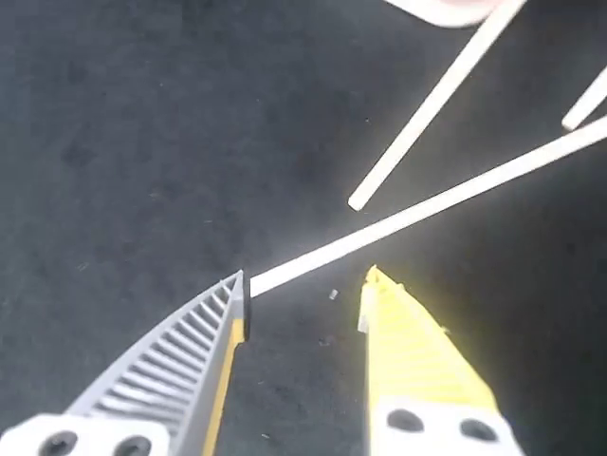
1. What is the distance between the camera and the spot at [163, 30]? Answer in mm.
176
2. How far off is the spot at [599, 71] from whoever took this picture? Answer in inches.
5.9
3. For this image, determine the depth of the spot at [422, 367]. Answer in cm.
9.0
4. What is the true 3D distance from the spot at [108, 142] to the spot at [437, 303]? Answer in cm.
14.7
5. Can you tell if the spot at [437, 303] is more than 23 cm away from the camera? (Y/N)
N
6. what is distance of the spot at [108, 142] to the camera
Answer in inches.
7.1
